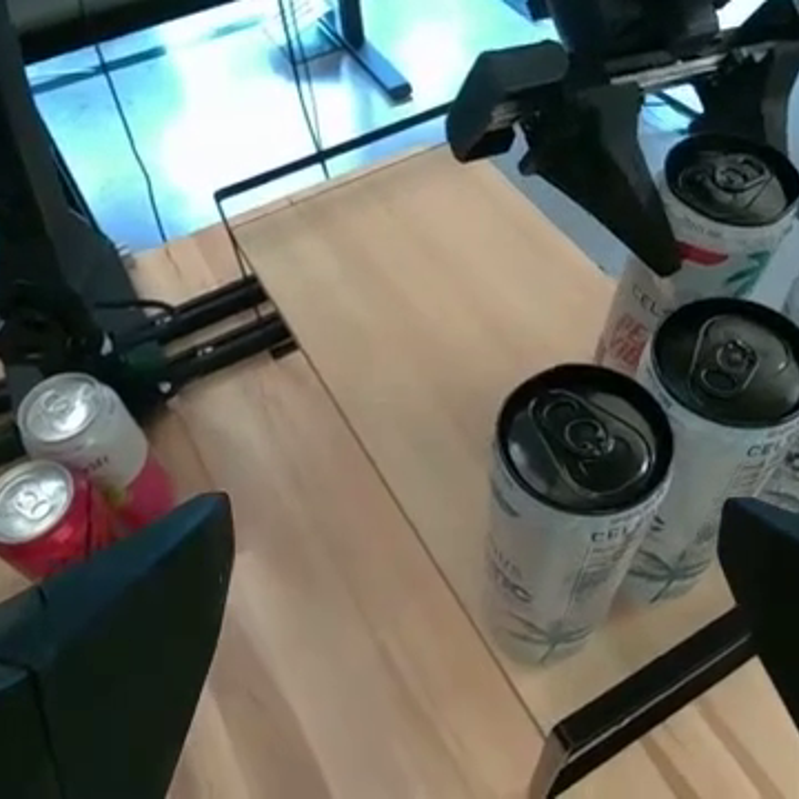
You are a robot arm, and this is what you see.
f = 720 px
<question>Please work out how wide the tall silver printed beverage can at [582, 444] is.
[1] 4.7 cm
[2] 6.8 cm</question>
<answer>[1]</answer>
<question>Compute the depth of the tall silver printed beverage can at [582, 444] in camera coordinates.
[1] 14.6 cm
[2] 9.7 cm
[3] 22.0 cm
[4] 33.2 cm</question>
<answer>[3]</answer>
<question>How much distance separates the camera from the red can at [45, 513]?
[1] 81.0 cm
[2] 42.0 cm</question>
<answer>[2]</answer>
